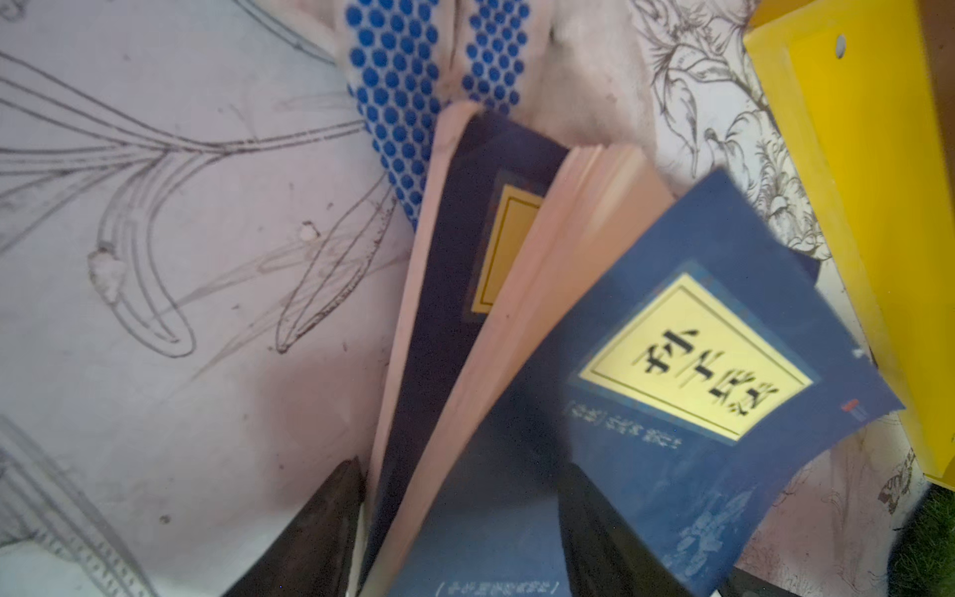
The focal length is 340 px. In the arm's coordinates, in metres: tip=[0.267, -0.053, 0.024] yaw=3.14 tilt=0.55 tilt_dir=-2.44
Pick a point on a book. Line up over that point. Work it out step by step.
Book: at (664, 371)
Where the gripper would land: (455, 485)
Gap right in the picture ≈ 0.047 m
Gap up in the picture ≈ 0.032 m
Picture right, in the arm's axes = (cos(yaw), sin(yaw)) = (cos(3.14), sin(3.14)) = (-1.000, 0.002)
Picture up, in the arm's axes = (-sin(yaw), cos(yaw)) = (-0.002, -1.000)
Move = gap right · picture right + gap up · picture up = 0.047 · (-1.000, 0.002) + 0.032 · (-0.002, -1.000) = (-0.047, -0.032) m
Target = tip + move = (0.267, -0.053) + (-0.047, -0.032) = (0.220, -0.085) m
Length of the move = √((-0.047)² + (-0.032)²) = 0.057 m
Lined up before the move (within 0.02 m)? 0.057 ≥ 0.02, so no
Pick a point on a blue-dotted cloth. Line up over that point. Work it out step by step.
Blue-dotted cloth: at (393, 58)
Where the gripper would land: (455, 485)
Gap right in the picture ≈ -0.014 m
Gap up in the picture ≈ 0.101 m
Picture right, in the arm's axes = (cos(yaw), sin(yaw)) = (cos(3.14), sin(3.14)) = (-1.000, 0.002)
Picture up, in the arm's axes = (-sin(yaw), cos(yaw)) = (-0.002, -1.000)
Move = gap right · picture right + gap up · picture up = -0.014 · (-1.000, 0.002) + 0.101 · (-0.002, -1.000) = (0.014, -0.101) m
Target = tip + move = (0.267, -0.053) + (0.014, -0.101) = (0.281, -0.154) m
Length of the move = √(0.014² + (-0.101)²) = 0.102 m
Lined up before the move (within 0.02 m)? 0.102 ≥ 0.02, so no
